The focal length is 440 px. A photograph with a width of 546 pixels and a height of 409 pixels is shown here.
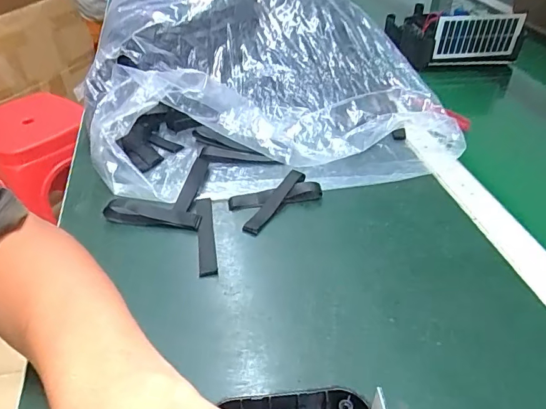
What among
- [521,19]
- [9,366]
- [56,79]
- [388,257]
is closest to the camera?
[388,257]

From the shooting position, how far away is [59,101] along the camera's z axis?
1.32 meters

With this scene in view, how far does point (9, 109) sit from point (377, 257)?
1227mm

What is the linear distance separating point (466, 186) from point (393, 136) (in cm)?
11.4

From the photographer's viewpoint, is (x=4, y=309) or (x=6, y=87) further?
(x=6, y=87)

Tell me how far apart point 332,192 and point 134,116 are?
252mm

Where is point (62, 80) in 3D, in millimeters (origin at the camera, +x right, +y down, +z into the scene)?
(-723, -427, 1523)

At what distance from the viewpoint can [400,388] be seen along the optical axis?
0.30 m

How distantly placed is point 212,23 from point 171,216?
351mm

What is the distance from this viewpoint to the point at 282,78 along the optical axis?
62.9 cm

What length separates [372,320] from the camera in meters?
0.35

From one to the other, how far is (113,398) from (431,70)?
2.357ft

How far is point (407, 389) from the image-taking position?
0.30m

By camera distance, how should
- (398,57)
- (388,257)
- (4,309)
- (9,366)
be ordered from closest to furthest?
(4,309), (388,257), (398,57), (9,366)

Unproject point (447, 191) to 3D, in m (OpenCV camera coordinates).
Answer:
(0.187, -0.014, 0.476)

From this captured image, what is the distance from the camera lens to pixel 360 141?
20.25 inches

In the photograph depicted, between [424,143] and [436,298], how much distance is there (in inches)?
9.44

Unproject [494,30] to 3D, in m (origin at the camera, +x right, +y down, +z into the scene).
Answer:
(0.353, -0.277, 0.708)

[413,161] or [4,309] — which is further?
[413,161]

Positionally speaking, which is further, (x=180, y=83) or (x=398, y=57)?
(x=398, y=57)

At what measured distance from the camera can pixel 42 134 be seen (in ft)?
4.06

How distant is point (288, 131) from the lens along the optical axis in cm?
54.4

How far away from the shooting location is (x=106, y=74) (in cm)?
55.4
